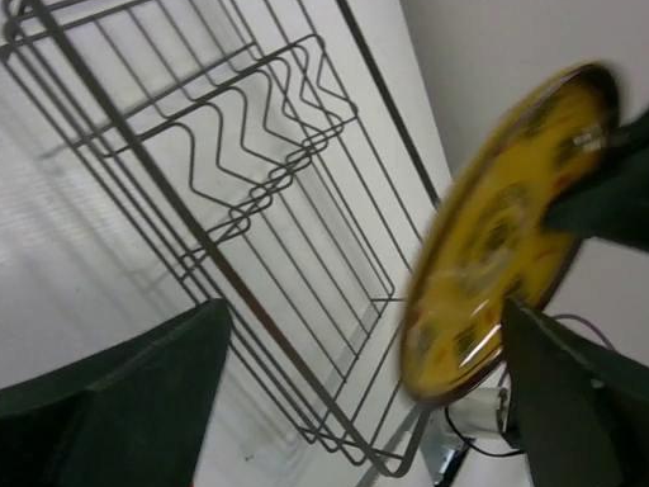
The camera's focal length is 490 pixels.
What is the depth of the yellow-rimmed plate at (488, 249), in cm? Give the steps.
Physical size ≈ 14.6 cm
Edges: (415, 397), (599, 65)
Apparent size = sqrt((599 - 415)^2 + (397 - 65)^2) = 380 px
Depth = focal length * physical size / apparent size = 490 * 14.6 / 380 = 18.8 cm
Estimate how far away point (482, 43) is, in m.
0.76
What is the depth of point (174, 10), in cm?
39.3
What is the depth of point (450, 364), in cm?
21.6
